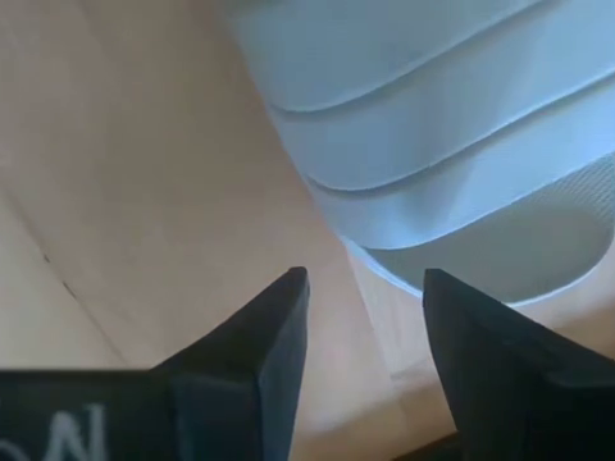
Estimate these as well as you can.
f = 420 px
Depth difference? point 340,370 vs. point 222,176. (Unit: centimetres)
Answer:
approx. 3.8 cm
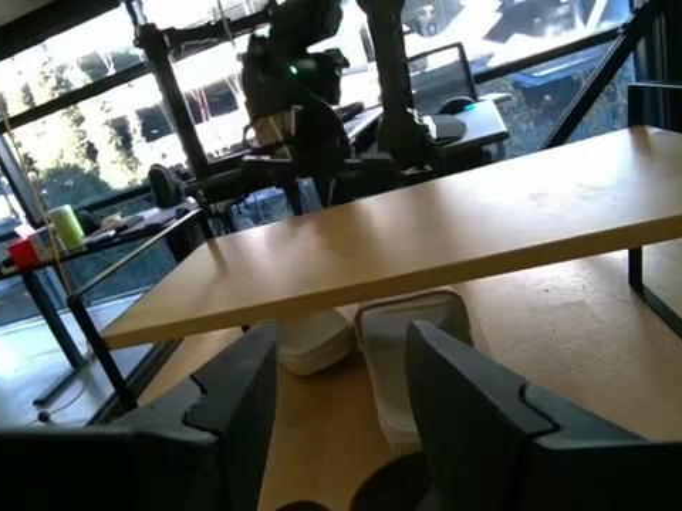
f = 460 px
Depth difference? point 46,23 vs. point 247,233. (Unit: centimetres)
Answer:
approx. 236.6 cm
